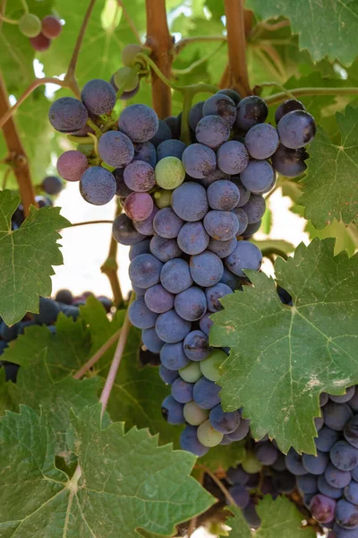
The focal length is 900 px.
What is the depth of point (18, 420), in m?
0.392
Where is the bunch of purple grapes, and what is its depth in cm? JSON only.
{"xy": [186, 224], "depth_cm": 39.5}
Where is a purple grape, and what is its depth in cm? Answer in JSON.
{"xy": [67, 115], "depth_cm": 38.3}
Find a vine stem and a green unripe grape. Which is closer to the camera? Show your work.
Vine stem: at (116, 360), depth ≈ 43.2 cm
Green unripe grape: at (169, 173), depth ≈ 39.0 cm
Comparison: 39.0 < 43.2
Closer to the camera: green unripe grape
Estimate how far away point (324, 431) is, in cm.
44.3
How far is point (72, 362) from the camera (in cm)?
50.3
